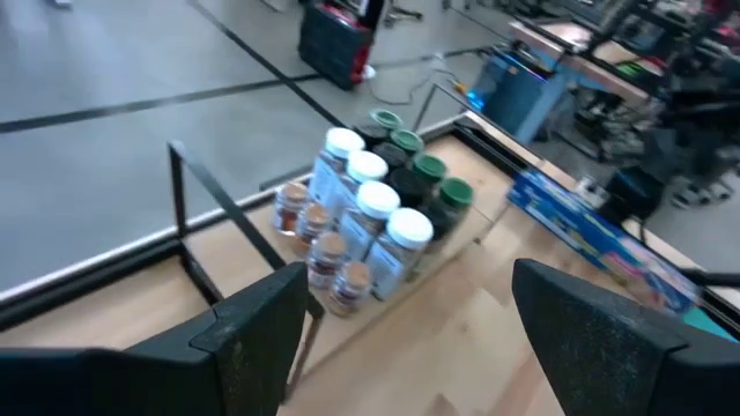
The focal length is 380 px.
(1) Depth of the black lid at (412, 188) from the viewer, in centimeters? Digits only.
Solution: 41.9
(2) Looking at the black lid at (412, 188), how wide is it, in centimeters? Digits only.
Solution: 4.9
